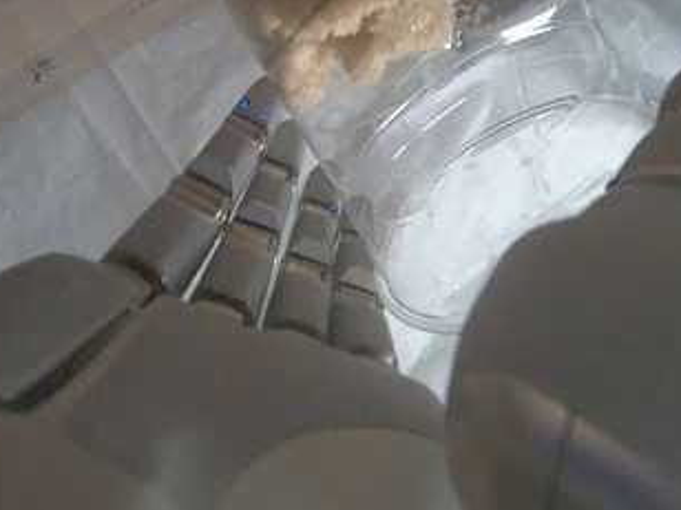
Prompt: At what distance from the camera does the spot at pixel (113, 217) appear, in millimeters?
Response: About 636mm from the camera.

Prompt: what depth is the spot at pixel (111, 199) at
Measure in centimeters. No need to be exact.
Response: Approximately 63cm.

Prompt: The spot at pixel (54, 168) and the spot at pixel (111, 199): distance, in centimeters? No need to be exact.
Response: I get 7cm.

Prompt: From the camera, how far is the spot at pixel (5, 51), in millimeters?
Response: That's 239mm.

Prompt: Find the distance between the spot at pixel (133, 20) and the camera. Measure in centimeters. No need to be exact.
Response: It's about 40cm away.

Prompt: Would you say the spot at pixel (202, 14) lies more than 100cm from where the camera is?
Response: no

